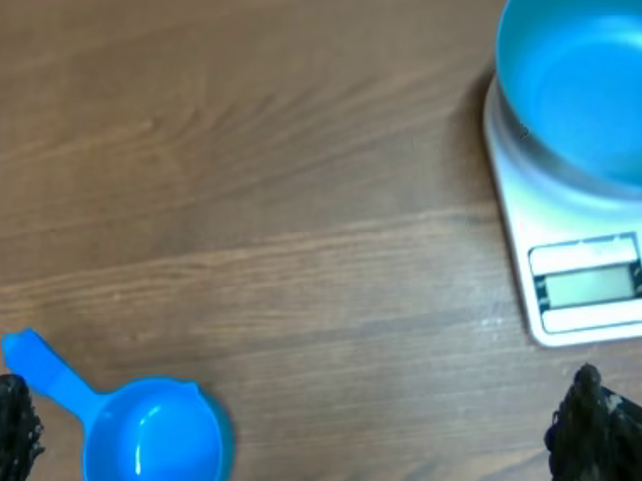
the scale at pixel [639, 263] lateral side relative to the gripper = right
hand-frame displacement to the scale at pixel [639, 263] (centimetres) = right 21.0; down 10.8; forward 22.5
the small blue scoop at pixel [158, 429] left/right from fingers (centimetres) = left 9.8
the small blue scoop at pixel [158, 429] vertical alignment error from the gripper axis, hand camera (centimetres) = down 21.8
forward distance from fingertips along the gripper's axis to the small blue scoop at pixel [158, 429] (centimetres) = 19.3
